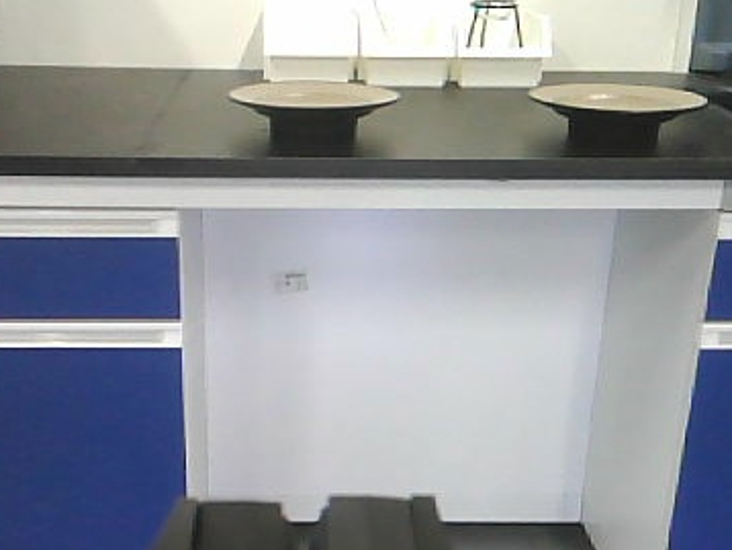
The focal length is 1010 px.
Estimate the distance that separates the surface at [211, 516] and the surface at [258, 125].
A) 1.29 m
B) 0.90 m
A)
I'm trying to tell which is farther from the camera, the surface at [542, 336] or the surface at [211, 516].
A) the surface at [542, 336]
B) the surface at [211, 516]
A)
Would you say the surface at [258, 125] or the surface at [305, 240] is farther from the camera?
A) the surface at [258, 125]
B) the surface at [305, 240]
B)
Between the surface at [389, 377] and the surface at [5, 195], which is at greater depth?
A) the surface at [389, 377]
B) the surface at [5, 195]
A)
